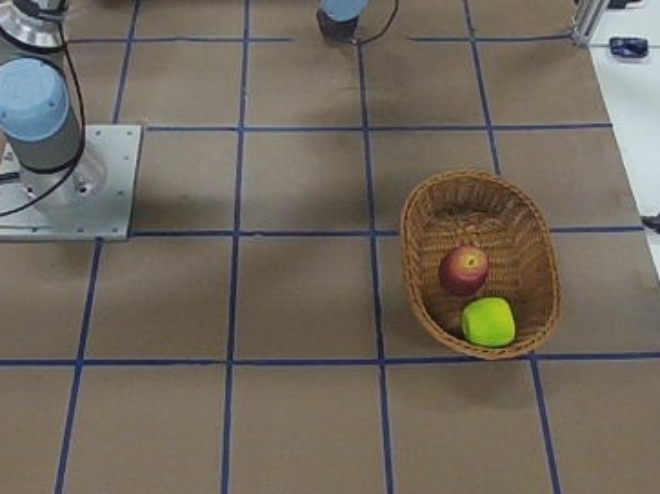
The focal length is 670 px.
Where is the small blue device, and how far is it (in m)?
(619, 46), 1.494 m
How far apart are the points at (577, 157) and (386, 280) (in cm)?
45.7
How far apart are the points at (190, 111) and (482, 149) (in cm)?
57.3
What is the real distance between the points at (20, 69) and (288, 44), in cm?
57.7
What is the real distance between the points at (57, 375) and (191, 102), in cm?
59.8
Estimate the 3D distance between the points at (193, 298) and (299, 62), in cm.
57.7
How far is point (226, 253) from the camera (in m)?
1.162
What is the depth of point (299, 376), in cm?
105.1
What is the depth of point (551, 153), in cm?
126.4
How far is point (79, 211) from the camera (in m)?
1.190
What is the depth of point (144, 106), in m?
1.333
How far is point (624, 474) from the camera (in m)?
0.972
